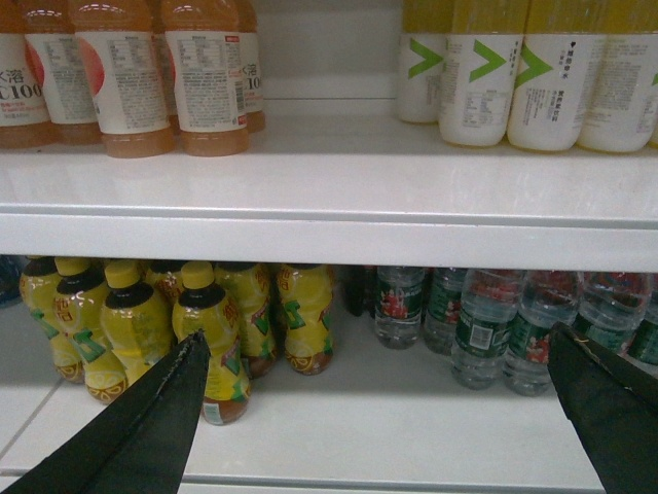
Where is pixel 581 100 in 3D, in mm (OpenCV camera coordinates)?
(216, -139, 364)

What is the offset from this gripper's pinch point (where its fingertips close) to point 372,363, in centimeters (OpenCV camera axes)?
(3.9, 12.6, 47.2)

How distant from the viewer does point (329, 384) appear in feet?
1.77

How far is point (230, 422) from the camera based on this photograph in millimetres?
489

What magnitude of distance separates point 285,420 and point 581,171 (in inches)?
16.05

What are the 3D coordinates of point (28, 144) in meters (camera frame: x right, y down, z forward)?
(-0.316, -0.114, 0.418)

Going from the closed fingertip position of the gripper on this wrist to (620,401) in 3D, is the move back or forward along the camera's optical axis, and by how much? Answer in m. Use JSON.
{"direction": "back", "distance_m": 0.022}

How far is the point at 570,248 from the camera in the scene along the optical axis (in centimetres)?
26.5

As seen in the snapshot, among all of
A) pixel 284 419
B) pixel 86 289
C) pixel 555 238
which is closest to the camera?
pixel 555 238

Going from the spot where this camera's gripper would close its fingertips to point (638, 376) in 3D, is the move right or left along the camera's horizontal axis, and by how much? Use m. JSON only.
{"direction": "right", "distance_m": 0.050}

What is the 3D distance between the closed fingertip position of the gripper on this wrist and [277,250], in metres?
0.18

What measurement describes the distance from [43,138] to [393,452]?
0.50 m

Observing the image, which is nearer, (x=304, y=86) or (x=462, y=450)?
(x=462, y=450)

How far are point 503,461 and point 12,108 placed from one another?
0.62m

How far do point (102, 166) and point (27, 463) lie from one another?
1.125 feet

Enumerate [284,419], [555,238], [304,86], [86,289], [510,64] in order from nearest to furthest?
[555,238] < [510,64] < [86,289] < [284,419] < [304,86]

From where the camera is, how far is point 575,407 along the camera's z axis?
0.09m

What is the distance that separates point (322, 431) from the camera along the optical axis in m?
0.48

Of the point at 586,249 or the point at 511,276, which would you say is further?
the point at 511,276

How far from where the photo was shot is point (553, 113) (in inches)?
14.50

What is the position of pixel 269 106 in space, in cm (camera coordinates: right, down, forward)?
(-9.4, -20.6, 56.6)

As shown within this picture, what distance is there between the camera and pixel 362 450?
0.46 metres

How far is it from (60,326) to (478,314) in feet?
1.52

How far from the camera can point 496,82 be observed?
37.0 cm

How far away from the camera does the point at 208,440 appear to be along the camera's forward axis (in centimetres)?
46.8

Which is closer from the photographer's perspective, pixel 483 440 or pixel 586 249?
pixel 586 249

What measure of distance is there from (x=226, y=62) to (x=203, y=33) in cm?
2.8
